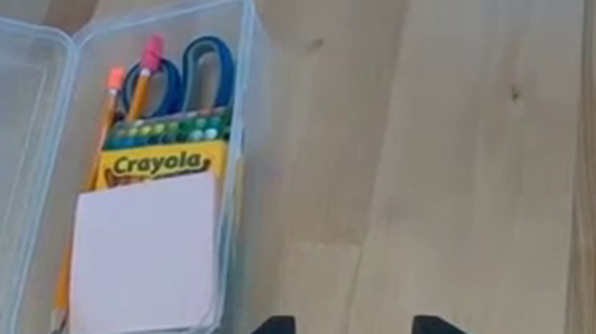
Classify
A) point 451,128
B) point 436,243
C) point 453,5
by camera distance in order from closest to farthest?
point 436,243, point 451,128, point 453,5

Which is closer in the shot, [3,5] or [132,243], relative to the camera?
[132,243]

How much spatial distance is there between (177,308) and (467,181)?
154 millimetres

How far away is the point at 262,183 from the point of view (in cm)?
36.7

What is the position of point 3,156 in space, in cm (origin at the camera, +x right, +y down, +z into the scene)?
(-20.5, -0.6, 45.5)

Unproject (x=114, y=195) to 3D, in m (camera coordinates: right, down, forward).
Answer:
(-0.095, 0.015, 0.339)

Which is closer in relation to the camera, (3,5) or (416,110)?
(416,110)

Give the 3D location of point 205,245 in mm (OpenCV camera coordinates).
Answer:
(-44, 38, 310)

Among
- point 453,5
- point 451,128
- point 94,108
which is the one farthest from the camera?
point 94,108

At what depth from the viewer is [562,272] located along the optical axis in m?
0.29

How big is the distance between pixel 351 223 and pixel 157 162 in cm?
10.6

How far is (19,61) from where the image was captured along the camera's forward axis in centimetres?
49.4

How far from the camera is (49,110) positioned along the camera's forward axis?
0.46 metres

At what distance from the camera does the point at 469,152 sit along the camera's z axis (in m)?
0.33

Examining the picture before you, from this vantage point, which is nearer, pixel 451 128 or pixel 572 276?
pixel 572 276

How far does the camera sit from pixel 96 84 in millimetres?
451

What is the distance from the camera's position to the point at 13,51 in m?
0.48

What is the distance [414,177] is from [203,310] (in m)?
0.13

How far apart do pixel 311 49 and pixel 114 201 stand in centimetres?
15.2

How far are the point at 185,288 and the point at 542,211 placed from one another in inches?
6.69

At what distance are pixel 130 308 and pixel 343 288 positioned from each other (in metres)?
0.10

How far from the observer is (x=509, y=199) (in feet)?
1.03

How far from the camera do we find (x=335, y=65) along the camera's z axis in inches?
15.49
